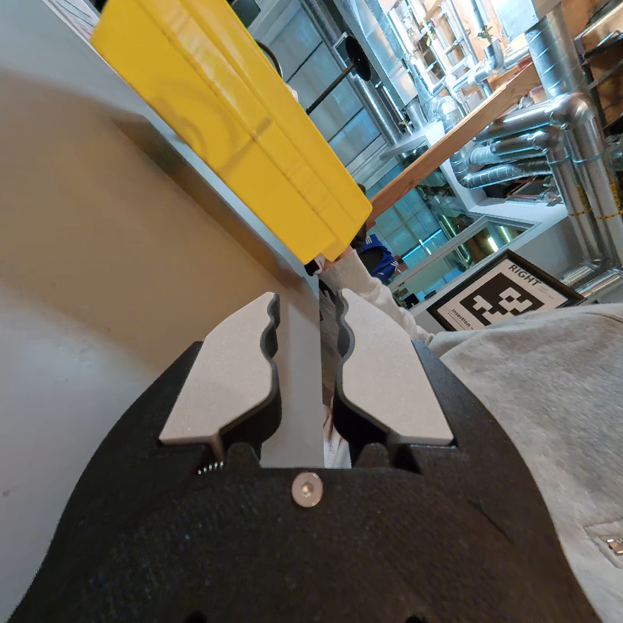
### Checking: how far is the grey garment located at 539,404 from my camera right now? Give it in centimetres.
From the lens, the grey garment located at 539,404 is about 27.0 centimetres away.

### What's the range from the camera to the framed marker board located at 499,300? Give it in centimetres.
The framed marker board located at 499,300 is at a depth of 79.8 centimetres.

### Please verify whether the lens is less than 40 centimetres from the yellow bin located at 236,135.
Yep

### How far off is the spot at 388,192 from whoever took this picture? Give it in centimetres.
The spot at 388,192 sits 267.8 centimetres from the camera.

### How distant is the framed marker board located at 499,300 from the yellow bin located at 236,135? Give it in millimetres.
The estimated distance from the framed marker board located at 499,300 to the yellow bin located at 236,135 is 853 millimetres.

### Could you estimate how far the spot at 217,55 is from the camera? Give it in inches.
Measured from the camera, the spot at 217,55 is 9.0 inches away.

